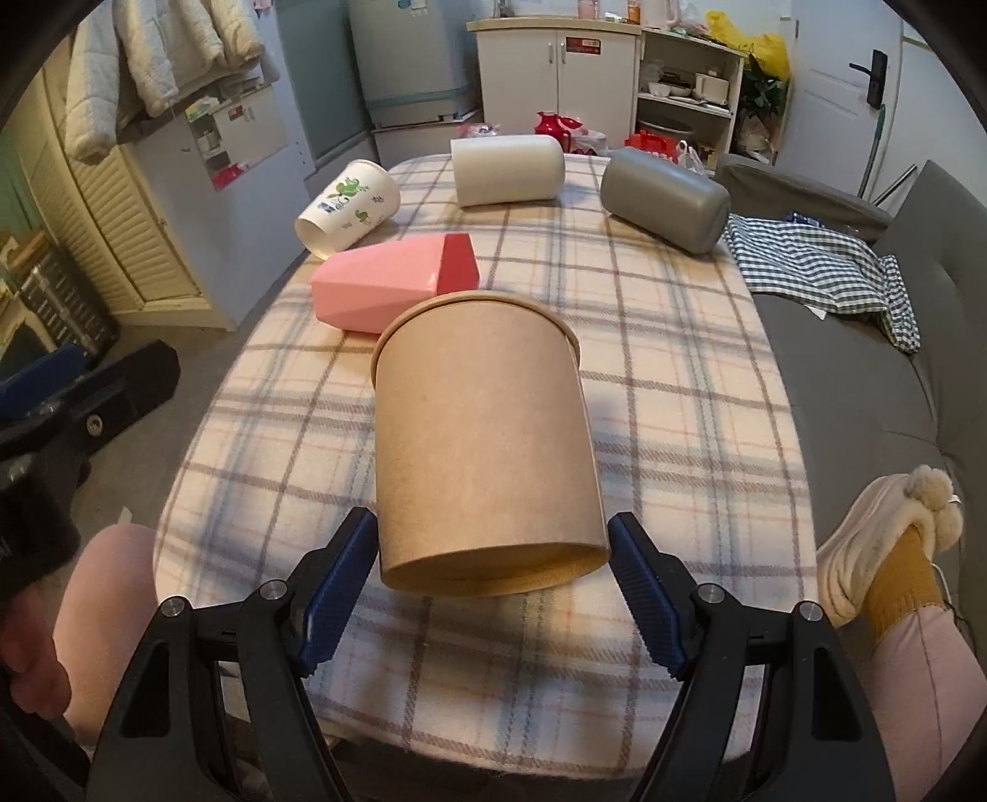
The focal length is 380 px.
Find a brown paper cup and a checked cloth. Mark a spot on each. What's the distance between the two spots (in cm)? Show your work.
Brown paper cup: pixel (488, 485), depth ~ 9.4 cm
Checked cloth: pixel (546, 680), depth ~ 13.1 cm
Offset in the image plane ~ 9.7 cm
Depth offset = 13.1 - 9.4 = 3.7 cm
Straight-line distance = sqrt(offset in the image plane**2 + depth offset**2) = sqrt(9.7**2 + 3.7**2) = 10.4 cm
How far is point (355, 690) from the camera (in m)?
0.130
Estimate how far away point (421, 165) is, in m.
0.427
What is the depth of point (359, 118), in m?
1.394
